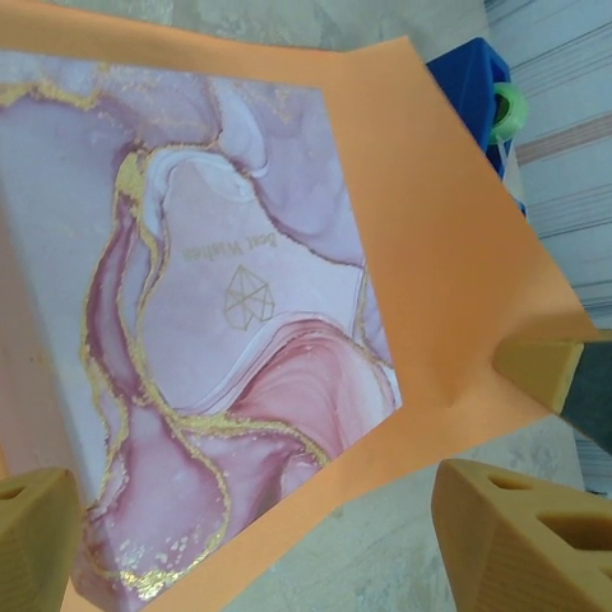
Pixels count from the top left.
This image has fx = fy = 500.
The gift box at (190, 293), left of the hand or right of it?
left
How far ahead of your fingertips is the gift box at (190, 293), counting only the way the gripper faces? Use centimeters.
approx. 7cm
